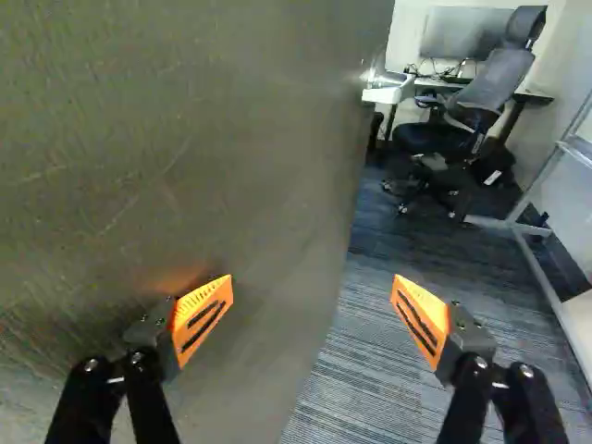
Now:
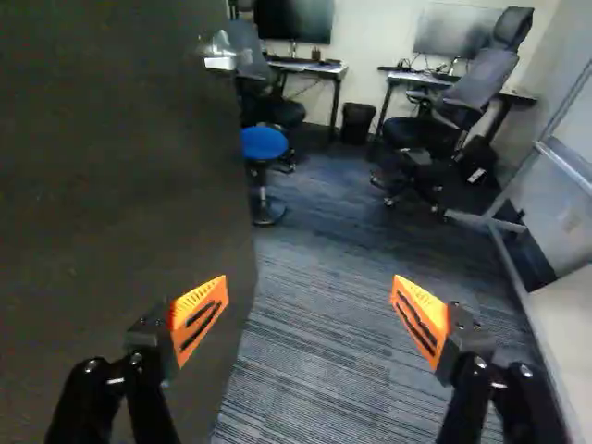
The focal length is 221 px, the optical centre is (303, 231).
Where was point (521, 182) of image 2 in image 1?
[544, 184]
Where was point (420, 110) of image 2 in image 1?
[431, 114]
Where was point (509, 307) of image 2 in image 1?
[541, 319]
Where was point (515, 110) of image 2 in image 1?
[529, 110]
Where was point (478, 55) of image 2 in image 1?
[490, 56]
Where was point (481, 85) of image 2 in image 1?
[496, 86]
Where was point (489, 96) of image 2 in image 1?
[505, 97]
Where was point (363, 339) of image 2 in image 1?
[388, 359]
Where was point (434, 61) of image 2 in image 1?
[441, 65]
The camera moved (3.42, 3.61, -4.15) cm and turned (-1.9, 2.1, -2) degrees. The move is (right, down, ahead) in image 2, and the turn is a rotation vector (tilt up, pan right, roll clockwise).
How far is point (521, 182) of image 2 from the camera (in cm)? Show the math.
Match in image 1: (544, 184)
Lens distortion: too large to triangulate
Depth ≈ 171.3 cm
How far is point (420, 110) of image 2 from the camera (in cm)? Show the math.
Match in image 1: (431, 114)
Lens distortion: small
Corrected for the turn = (431, 114) rotated by (1.9, -2.1, 2) degrees = (427, 111)
Parallax in x = 427 - 420 = 7 px, too small to triangulate
Depth ≈ 176.9 cm
